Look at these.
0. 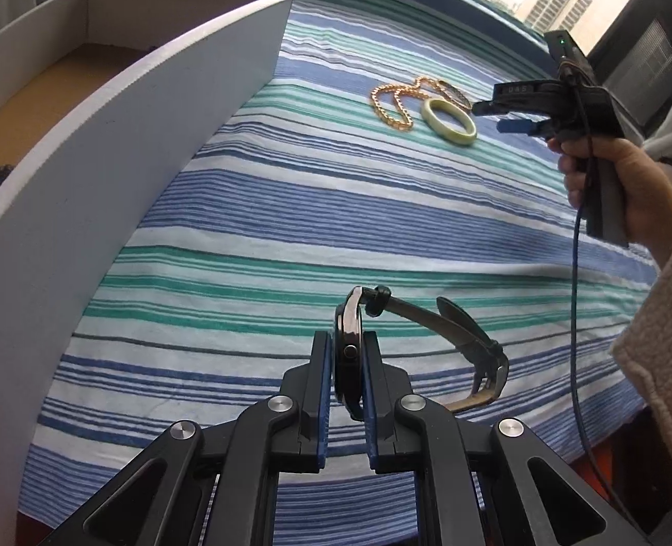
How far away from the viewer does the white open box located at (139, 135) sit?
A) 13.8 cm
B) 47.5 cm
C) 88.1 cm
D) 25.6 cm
A)

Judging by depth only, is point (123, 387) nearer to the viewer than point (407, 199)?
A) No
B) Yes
B)

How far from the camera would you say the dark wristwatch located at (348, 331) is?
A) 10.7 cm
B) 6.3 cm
A)

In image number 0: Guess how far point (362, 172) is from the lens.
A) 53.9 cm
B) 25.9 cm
B)

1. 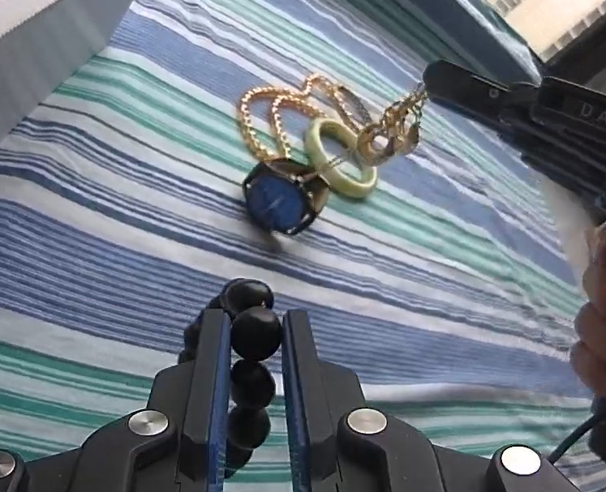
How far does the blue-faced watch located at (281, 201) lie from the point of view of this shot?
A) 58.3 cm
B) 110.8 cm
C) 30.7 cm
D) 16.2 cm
C)

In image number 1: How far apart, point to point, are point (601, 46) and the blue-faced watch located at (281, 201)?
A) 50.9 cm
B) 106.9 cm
B)

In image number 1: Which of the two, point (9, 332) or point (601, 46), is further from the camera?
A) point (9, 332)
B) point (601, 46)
B)

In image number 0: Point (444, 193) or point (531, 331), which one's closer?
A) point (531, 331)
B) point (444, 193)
A)

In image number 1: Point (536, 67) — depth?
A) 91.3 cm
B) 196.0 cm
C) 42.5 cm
A)

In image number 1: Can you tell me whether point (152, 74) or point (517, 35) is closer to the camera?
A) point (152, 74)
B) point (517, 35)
A)

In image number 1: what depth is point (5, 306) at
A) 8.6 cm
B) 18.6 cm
B)

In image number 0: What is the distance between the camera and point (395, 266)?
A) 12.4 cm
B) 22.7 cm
B)

